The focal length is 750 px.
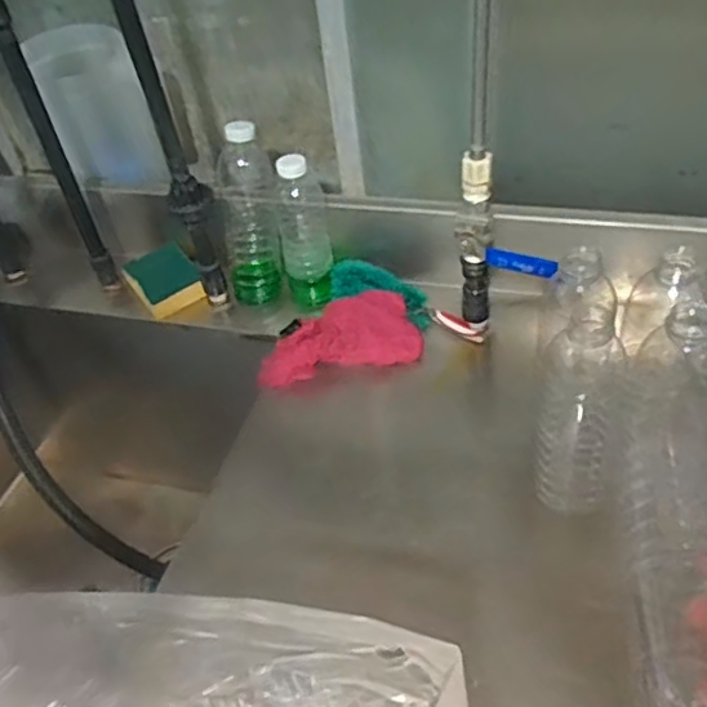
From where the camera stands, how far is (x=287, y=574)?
62.1 cm

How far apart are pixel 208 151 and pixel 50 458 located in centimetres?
55.3

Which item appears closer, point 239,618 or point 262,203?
point 239,618

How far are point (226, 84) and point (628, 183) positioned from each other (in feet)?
1.665

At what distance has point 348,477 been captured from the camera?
27.11 inches

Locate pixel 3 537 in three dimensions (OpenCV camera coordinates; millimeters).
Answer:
(-517, 271, 1107)

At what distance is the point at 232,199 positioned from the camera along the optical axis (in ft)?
2.829

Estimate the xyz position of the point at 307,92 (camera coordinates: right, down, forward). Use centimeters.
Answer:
(-5.6, -32.0, 91.8)

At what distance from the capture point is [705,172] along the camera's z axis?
2.591 ft

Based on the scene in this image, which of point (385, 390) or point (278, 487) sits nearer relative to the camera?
point (278, 487)

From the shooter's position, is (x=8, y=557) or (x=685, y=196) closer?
(x=685, y=196)

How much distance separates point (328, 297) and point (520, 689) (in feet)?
1.563

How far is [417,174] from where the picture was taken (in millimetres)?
916

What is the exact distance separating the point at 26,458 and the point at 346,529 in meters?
0.465

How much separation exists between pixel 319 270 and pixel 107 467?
22.56 inches

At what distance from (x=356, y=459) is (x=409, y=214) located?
288 mm

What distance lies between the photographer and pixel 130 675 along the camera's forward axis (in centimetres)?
42.3

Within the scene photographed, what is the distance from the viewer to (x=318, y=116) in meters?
0.938

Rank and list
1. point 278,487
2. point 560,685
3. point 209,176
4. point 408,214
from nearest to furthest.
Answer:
point 560,685
point 278,487
point 408,214
point 209,176

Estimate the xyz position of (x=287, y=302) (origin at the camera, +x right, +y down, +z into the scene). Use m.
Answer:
(-0.080, -0.061, 0.902)

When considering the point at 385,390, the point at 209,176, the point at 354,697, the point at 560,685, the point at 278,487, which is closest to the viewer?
the point at 354,697

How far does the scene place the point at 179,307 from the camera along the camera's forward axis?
90.7 cm

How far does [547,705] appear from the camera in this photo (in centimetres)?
54.1
